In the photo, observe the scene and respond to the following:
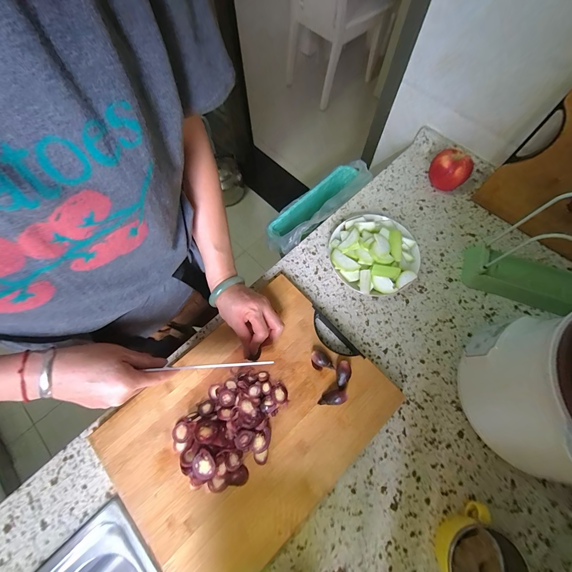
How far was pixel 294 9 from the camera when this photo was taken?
1.503 metres

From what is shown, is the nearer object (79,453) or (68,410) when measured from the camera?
(79,453)

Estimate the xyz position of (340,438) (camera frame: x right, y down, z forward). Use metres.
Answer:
(0.081, 0.227, 0.397)

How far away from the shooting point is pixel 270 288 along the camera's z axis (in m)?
0.485

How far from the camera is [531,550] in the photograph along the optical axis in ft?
1.198

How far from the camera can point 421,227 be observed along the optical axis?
557 mm

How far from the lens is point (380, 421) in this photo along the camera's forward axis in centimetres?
40.4

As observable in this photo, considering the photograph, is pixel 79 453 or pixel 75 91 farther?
pixel 79 453

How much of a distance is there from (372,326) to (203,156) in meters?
0.388

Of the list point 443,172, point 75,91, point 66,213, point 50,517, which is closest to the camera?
point 75,91

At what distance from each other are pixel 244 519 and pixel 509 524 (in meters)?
0.376

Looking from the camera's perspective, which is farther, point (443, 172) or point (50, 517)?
point (443, 172)

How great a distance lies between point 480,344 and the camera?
1.273ft

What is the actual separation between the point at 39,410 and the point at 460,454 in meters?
1.512

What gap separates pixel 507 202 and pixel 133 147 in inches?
26.24

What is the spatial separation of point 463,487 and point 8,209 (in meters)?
0.599

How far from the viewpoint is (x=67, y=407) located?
1.150m

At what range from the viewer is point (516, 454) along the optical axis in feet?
1.130

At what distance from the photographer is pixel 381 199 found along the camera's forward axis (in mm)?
584

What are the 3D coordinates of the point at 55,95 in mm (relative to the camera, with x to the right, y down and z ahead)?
(-134, -111, 155)

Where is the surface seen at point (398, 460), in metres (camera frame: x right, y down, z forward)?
(0.172, 0.267, 0.407)

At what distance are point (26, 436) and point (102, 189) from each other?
1454 millimetres

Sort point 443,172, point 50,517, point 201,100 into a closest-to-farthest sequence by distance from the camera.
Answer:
point 201,100 < point 50,517 < point 443,172
